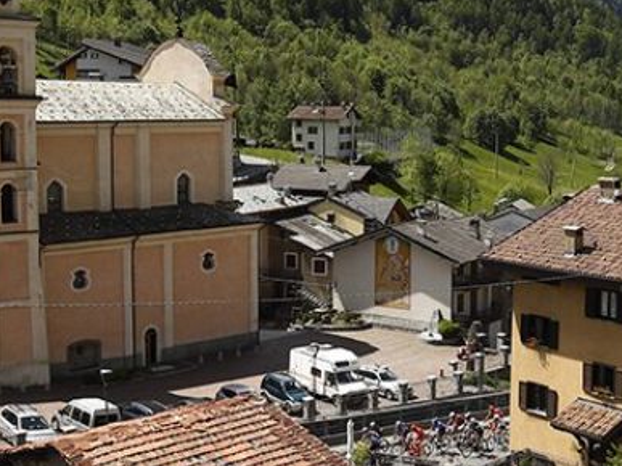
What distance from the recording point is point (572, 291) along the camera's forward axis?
32.0 meters

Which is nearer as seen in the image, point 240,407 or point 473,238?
point 240,407

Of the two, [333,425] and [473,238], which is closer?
[333,425]

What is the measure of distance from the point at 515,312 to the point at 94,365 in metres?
18.0

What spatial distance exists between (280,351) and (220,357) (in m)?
2.68

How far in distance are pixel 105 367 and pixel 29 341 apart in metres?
3.54

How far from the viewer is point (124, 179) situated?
155 feet

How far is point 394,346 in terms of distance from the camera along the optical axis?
49424 millimetres

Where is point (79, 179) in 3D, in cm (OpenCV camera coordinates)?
(-913, -212, 4578)

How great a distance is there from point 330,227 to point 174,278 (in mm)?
14307

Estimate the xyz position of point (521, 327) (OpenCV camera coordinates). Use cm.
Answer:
(600, 268, 3325)

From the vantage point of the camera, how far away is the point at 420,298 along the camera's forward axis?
5239 centimetres

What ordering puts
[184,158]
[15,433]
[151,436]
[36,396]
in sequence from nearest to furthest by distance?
[151,436] < [15,433] < [36,396] < [184,158]

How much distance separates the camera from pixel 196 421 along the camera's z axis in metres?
21.8

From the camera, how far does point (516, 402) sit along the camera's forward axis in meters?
33.0

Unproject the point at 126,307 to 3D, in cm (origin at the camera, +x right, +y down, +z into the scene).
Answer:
(-726, 294, 4553)

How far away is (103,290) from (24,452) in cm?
2434

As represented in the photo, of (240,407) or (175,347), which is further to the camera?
(175,347)

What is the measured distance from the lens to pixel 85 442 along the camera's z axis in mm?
20409

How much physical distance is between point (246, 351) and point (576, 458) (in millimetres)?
20559

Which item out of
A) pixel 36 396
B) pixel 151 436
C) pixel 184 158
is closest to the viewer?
pixel 151 436

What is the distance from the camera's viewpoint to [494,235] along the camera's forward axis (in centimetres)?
5587

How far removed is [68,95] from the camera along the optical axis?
46.8 meters
